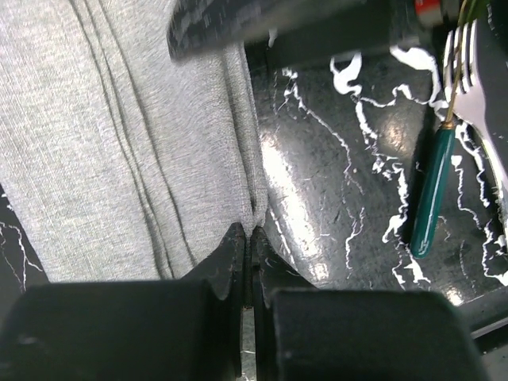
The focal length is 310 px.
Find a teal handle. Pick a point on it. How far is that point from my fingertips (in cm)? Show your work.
Where the fingertips would meet: at (251, 233), depth ≈ 14.9 cm
Teal handle: at (434, 186), depth ≈ 19.2 cm
Forward = object depth − fingertip depth = 19.2 − 14.9 = 4.3 cm
Right of the fingertips ≈ 11.4 cm
Down from the fingertips ≈ -2.4 cm
Straight-line distance = √(forward² + right² + down²) = √(4.3² + 11.4² + (-2.4)²) = 12.4 cm
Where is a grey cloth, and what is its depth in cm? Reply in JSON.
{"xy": [131, 164], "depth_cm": 18.1}
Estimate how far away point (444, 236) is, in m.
0.212
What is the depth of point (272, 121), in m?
0.192
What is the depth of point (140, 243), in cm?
18.7
